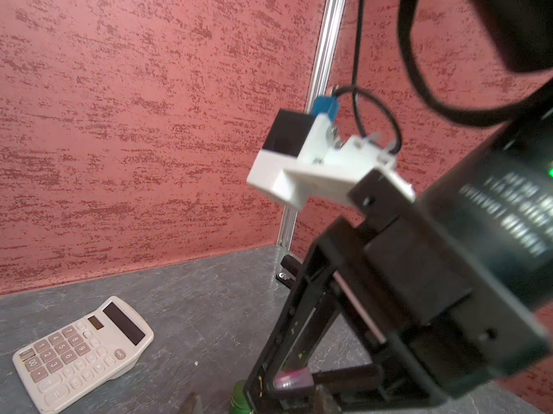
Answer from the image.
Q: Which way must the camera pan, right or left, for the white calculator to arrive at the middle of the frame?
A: Left.
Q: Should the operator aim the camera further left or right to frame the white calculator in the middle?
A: Left.
